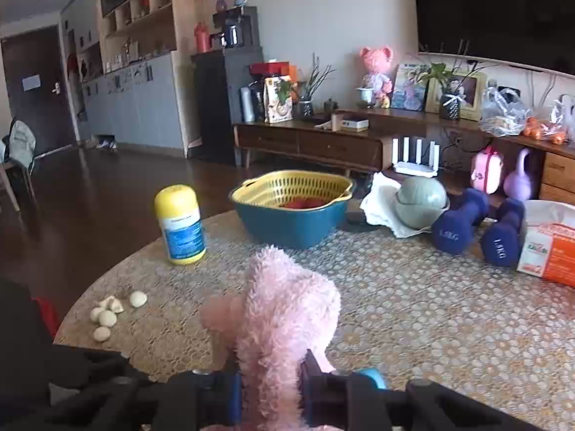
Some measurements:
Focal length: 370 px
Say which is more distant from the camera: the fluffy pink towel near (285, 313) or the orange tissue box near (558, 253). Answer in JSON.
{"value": "orange tissue box"}
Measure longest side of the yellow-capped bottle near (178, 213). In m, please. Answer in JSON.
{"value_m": 0.119}
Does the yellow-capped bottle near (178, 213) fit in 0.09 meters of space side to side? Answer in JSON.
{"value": true}
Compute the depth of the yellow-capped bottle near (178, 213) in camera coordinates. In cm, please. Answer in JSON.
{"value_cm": 50.5}
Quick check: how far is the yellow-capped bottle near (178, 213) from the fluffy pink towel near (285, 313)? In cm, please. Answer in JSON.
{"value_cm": 42.1}
